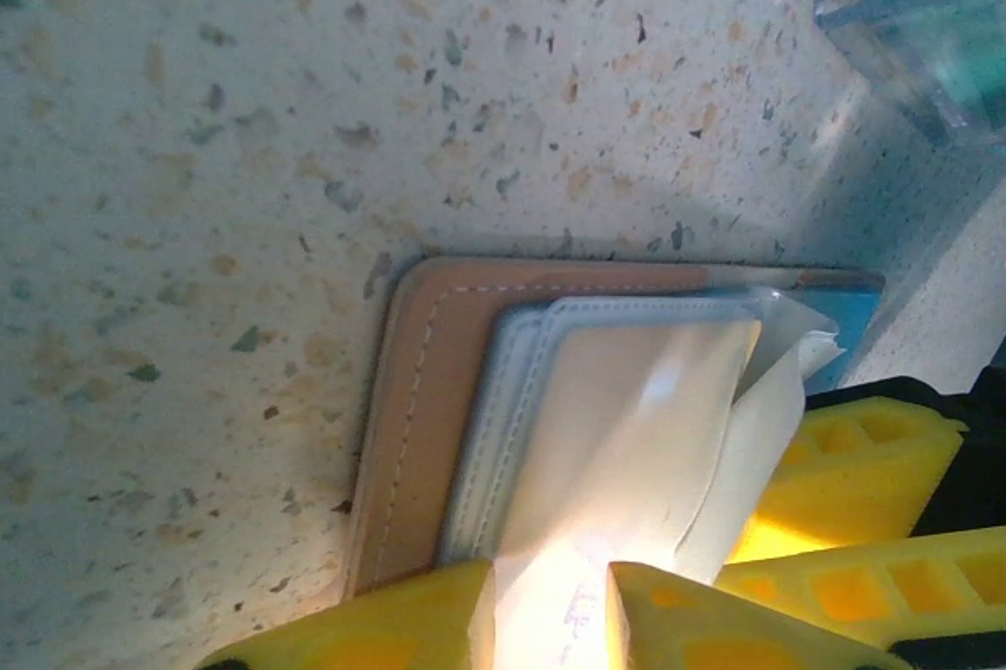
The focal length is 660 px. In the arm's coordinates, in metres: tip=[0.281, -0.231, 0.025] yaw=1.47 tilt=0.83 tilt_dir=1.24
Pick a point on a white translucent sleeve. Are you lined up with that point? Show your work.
White translucent sleeve: at (626, 440)
Spot straight below the gripper: (514, 566)
Gap right in the image ≈ 0.023 m
Gap up in the image ≈ 0.010 m
Image right, in the arm's axes = (cos(yaw), sin(yaw)) = (cos(1.47), sin(1.47)) = (0.101, 0.995)
Image up, in the arm's axes = (-sin(yaw), cos(yaw)) = (-0.995, 0.101)
Move = gap right × image right + gap up × image up = 0.023 × (0.101, 0.995) + 0.010 × (-0.995, 0.101) = (-0.008, 0.024) m
Target = tip + move = (0.281, -0.231) + (-0.008, 0.024) = (0.273, -0.207) m
Distance to move = √((-0.008)² + 0.024²) = 0.025 m
Lined up (within 0.02 m)? 0.025 ≥ 0.02, so no
